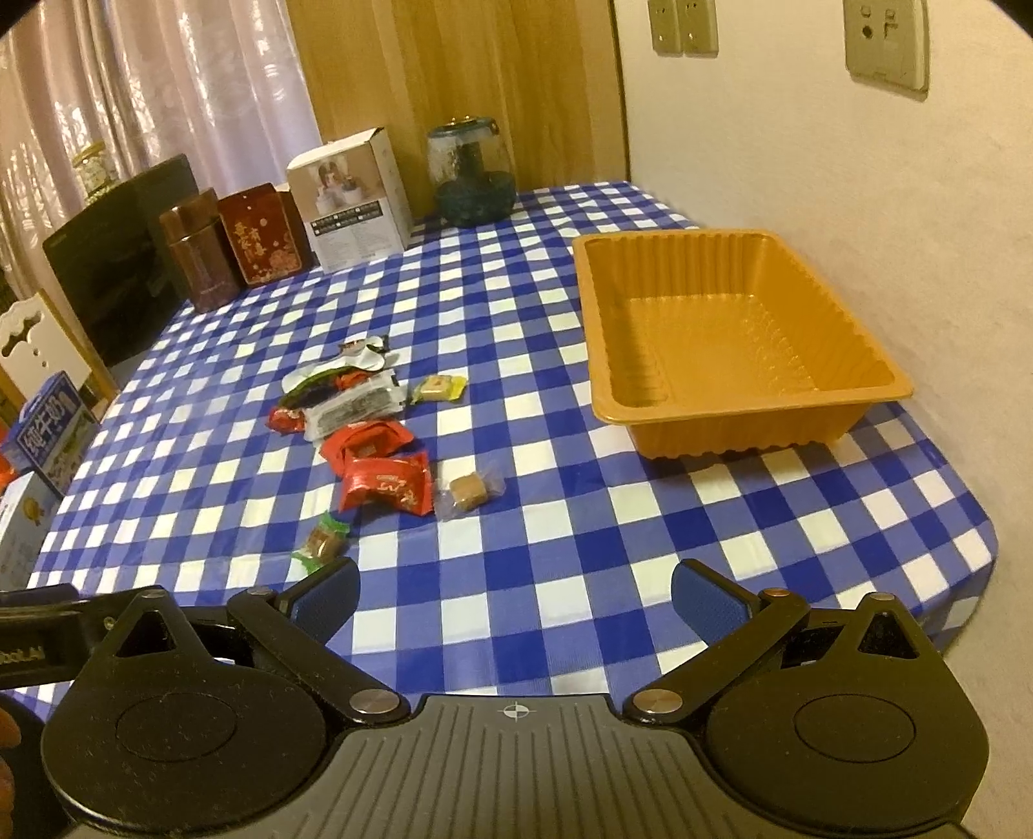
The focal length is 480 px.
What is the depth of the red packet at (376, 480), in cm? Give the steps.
Physical span ~ 6.0 cm
Opposite edges: (343, 479), (432, 483)
Span in pixels = sqrt((432 - 343)**2 + (483 - 479)**2) = 89 px
Depth = focal length * physical span / span in pixels = 480 * 6.0 / 89 = 32.4 cm
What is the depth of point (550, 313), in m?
0.470
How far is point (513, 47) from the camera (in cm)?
57.6
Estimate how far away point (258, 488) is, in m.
0.362
